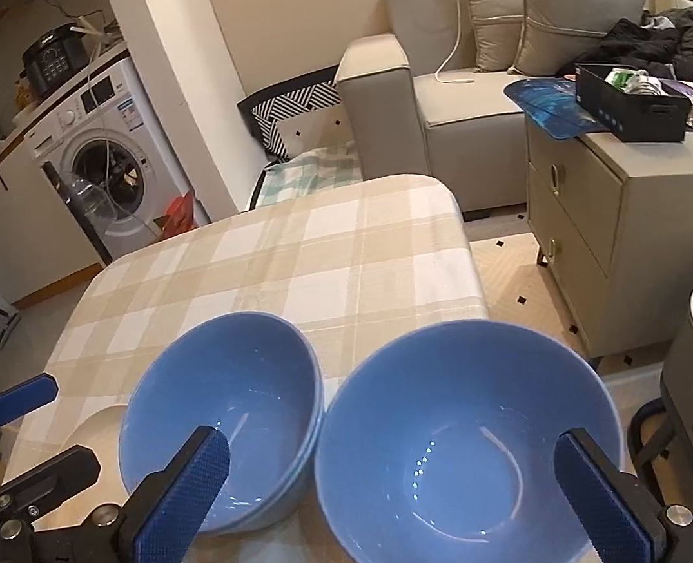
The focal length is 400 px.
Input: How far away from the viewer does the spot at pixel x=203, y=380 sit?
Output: 307 mm.
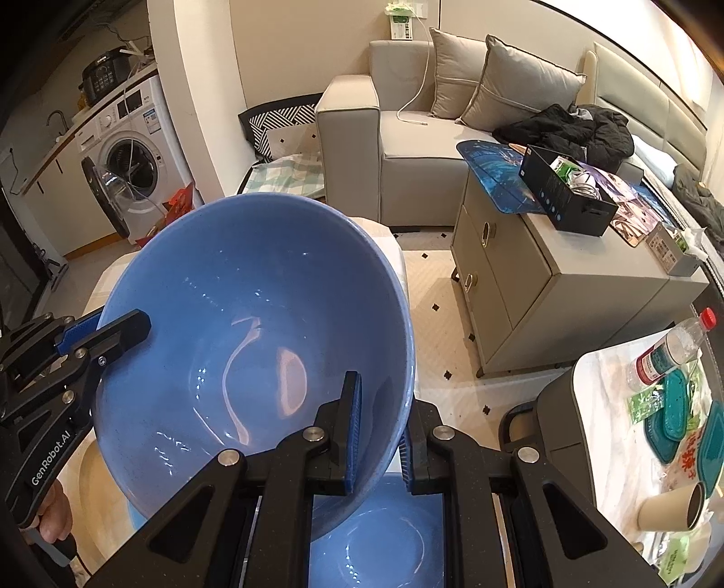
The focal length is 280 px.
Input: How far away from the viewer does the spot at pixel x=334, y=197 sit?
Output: 893 mm.
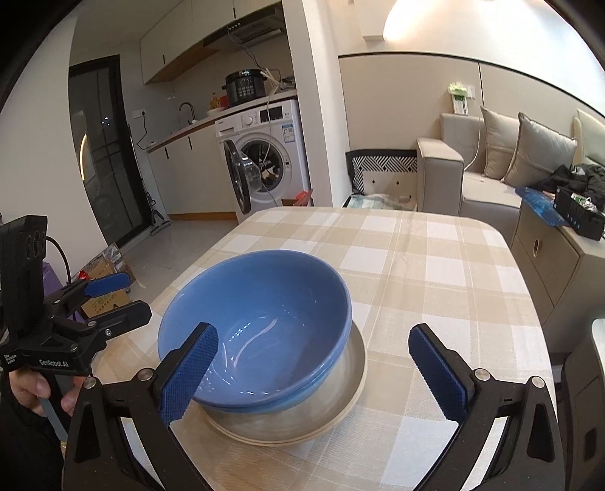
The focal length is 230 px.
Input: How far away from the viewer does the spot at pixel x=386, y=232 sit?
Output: 485 mm.
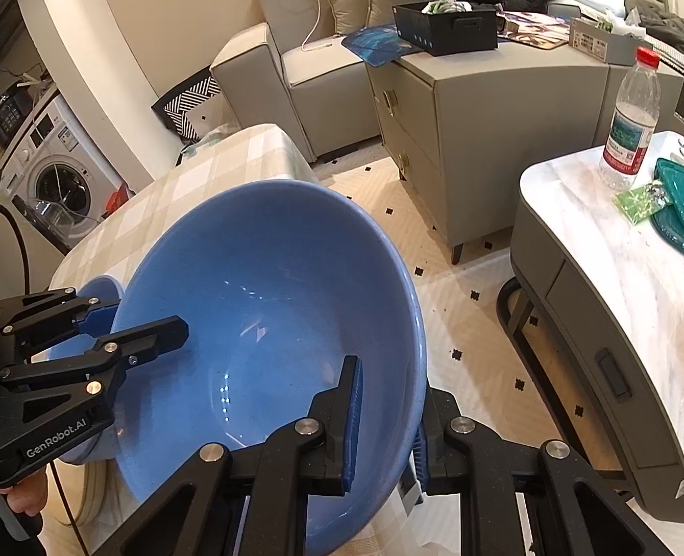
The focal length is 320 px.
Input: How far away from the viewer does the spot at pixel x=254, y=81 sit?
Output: 776 mm.
